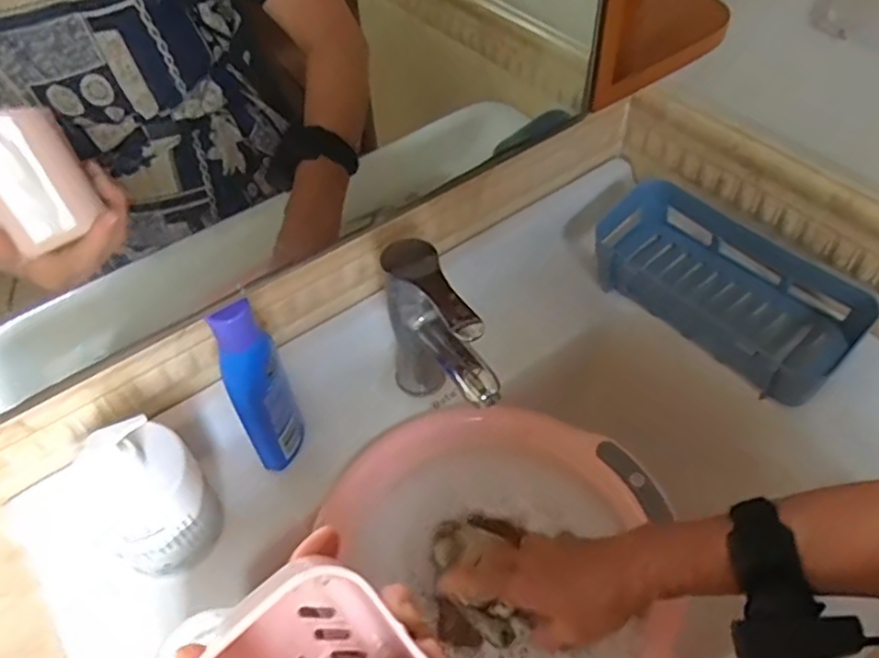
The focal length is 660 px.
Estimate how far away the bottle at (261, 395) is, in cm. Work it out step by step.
Edge pixels: (226, 306), (286, 466)
True span ≈ 13.7 cm
Span in pixels = √((286 − 226)² + (466 − 306)²) = 171 px
Distance from the camera = focal length × true span / span in pixels = 660 × 13.7 / 171 = 52.9 cm
